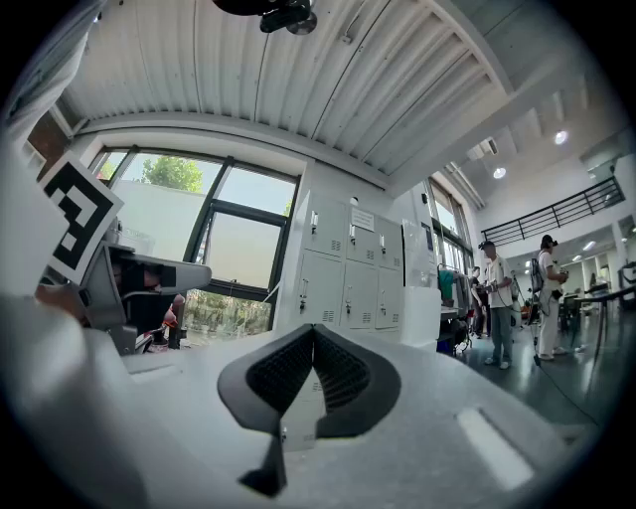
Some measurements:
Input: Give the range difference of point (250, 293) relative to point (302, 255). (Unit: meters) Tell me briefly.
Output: Around 0.45m deeper.
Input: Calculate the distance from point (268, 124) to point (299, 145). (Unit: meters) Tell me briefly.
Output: Close to 0.47m.
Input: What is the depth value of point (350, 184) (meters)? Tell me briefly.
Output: About 1.80m from the camera.
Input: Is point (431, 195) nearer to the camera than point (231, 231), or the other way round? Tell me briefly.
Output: It's point (231, 231).
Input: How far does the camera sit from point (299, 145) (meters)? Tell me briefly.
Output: 1.52m or so.
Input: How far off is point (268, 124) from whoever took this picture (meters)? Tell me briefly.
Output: Close to 1.43m.
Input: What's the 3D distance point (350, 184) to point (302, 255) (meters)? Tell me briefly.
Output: My estimate is 1.38m.
